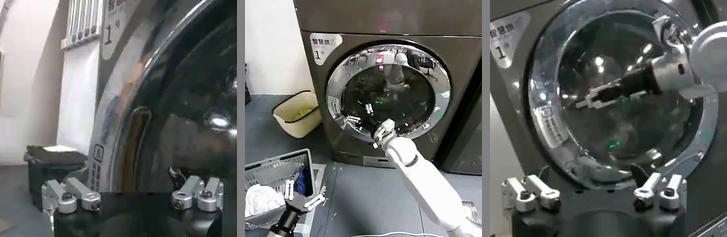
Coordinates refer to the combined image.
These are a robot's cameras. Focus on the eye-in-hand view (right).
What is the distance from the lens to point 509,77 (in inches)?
20.35

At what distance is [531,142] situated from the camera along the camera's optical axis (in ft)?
1.69

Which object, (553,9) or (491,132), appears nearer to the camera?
(553,9)

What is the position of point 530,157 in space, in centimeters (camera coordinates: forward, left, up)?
(51.9, 19.3, -9.6)

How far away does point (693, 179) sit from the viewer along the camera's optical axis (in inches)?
24.48

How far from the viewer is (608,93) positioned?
431 millimetres

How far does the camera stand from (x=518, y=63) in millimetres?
525

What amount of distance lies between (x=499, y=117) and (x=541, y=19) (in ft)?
2.87

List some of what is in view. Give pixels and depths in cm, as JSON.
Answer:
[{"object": "label plate", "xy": [549, 124], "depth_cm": 49.6}]

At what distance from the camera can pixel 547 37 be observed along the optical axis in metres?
0.51

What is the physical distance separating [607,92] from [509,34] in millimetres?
310

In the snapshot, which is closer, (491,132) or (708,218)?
(708,218)

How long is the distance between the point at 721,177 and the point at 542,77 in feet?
1.82

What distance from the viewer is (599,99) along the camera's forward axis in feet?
1.43

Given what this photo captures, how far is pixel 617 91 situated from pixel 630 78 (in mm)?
36

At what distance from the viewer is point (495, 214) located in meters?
1.19

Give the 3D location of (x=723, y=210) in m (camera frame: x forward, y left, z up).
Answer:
(0.623, -0.303, -0.247)
